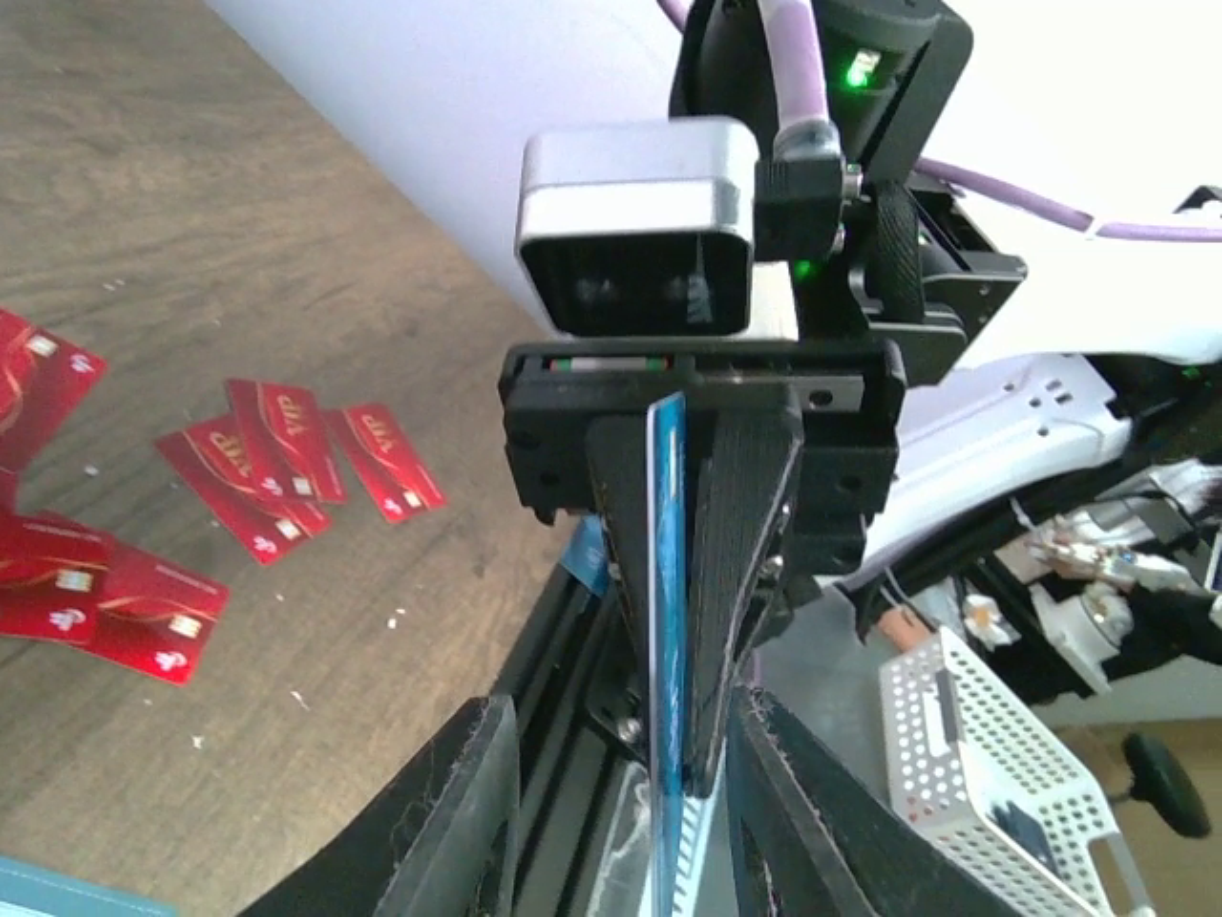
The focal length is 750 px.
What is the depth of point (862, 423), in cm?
18.8
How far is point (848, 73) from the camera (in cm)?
18.9
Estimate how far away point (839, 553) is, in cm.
21.0
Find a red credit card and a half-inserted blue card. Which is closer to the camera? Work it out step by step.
Red credit card: at (392, 472), depth: about 48.2 cm
Half-inserted blue card: at (669, 702), depth: about 14.2 cm
Comparison: 14.2 < 48.2
Closer: half-inserted blue card
